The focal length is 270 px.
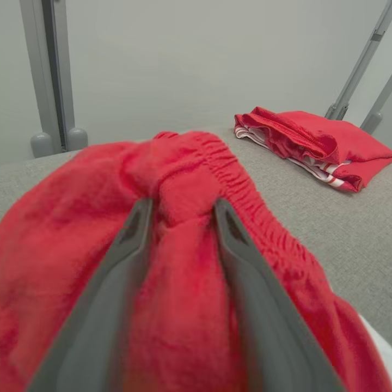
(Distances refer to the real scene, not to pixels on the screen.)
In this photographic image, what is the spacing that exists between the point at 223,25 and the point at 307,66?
36.9 cm

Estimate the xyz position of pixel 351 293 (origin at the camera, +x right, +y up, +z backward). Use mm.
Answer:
(120, -75, -205)

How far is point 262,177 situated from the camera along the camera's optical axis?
30.9cm

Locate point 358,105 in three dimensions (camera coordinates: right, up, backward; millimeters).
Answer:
(652, 366, -1055)

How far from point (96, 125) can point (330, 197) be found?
474 mm

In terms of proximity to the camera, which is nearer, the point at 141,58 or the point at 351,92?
the point at 141,58

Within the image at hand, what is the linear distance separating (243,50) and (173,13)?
21.7cm

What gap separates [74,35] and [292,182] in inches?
16.94

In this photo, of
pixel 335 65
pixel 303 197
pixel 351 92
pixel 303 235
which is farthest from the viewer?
pixel 351 92

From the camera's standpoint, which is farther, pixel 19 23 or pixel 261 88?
pixel 261 88

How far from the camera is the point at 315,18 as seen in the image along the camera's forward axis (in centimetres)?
69.8

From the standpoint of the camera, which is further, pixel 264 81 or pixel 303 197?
pixel 264 81

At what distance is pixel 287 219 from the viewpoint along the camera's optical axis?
25.6 cm

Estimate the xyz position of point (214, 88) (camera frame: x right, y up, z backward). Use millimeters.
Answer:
(46, 274, -668)

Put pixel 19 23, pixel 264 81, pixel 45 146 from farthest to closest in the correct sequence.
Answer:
pixel 264 81 > pixel 45 146 > pixel 19 23

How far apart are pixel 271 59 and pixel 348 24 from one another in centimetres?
30.9

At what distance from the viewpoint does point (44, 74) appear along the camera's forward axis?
45.0 cm

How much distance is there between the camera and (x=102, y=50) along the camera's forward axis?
476mm

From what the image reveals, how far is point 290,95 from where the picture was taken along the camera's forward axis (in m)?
0.854

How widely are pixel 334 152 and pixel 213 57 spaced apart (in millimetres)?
424

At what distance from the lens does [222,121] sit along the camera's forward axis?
0.758 metres

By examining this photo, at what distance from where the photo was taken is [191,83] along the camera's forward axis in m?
0.622

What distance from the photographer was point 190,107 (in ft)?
2.193
